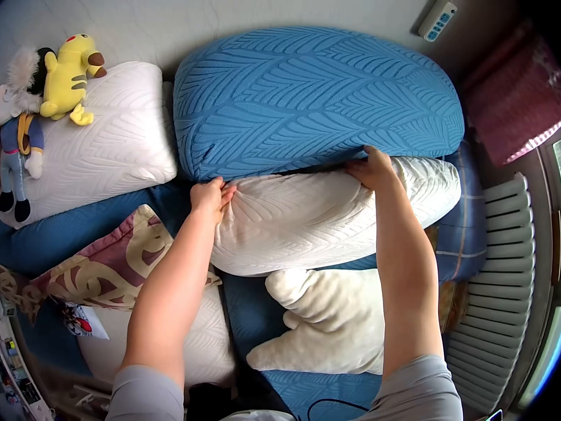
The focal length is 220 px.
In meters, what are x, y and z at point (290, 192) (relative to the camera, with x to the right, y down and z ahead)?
(0.019, -0.037, 0.431)

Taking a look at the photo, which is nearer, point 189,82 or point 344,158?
point 189,82

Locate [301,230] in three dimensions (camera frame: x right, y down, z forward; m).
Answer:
(0.042, 0.040, 0.424)

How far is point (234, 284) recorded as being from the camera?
731 mm

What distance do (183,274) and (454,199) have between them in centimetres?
71.6

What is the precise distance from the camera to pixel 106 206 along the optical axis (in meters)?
0.41

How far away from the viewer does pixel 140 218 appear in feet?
1.17

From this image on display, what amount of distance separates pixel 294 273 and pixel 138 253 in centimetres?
39.1

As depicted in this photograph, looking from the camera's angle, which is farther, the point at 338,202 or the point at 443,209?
the point at 443,209

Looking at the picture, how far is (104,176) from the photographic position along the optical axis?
342 millimetres

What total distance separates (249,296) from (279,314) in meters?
0.12

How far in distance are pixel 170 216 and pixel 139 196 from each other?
9.9 cm

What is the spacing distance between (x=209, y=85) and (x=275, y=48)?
0.14 meters

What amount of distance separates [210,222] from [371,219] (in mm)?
329

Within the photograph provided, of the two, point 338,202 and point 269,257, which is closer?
point 338,202

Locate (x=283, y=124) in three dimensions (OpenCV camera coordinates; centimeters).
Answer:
(0.7, -15.8, 37.5)

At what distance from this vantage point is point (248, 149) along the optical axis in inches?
15.73

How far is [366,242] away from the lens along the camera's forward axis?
0.49 metres

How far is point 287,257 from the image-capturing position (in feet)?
1.54

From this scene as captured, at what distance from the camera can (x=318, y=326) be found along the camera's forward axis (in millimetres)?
593

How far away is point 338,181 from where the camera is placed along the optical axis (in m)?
0.45
